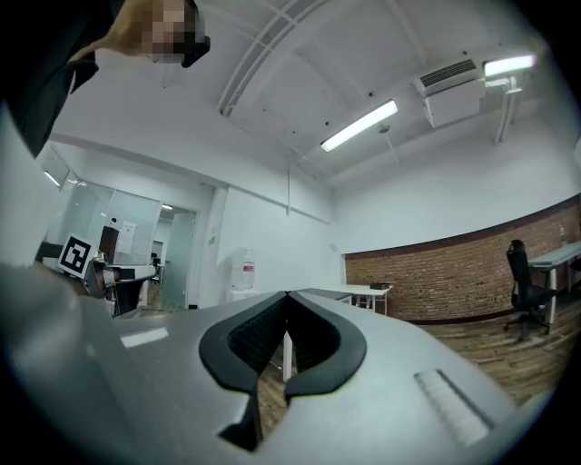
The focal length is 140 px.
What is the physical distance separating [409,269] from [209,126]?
12.661ft

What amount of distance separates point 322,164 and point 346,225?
135.6cm

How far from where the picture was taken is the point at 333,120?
1.851 meters

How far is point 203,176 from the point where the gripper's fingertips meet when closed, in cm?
188.3

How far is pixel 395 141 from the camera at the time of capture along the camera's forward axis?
185.0 centimetres

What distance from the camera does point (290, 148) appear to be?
2460 millimetres

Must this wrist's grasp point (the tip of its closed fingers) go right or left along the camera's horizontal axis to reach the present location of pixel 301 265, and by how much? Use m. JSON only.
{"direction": "right", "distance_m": 0.203}

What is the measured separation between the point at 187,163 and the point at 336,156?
8.237 ft

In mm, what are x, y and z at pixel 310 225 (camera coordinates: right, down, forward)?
(397, -42, 2586)

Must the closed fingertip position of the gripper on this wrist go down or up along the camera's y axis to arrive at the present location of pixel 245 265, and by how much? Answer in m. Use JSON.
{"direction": "down", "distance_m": 0.330}

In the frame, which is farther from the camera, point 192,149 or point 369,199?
point 369,199

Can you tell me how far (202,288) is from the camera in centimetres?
221.5

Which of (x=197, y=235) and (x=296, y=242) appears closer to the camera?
(x=296, y=242)

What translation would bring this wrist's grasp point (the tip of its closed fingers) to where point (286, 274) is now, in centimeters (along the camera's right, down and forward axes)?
(-4.6, 64.7, 188.8)

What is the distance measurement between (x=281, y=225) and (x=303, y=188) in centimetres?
94.9

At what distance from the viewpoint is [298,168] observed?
8.610 feet

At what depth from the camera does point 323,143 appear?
177.3 centimetres

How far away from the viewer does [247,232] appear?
1747 millimetres

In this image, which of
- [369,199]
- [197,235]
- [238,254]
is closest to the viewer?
[238,254]

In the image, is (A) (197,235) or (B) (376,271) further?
(A) (197,235)

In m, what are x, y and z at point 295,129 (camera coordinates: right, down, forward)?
(0.097, -1.719, 2.106)

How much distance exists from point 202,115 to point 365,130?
2.569 metres

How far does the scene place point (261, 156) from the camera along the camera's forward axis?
6.921ft

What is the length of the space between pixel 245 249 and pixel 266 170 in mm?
1361

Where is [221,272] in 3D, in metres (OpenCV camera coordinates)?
(-0.781, 0.501, 1.428)

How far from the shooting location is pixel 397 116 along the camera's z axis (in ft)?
4.717

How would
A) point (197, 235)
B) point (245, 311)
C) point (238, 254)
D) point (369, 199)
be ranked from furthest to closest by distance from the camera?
point (197, 235)
point (369, 199)
point (238, 254)
point (245, 311)
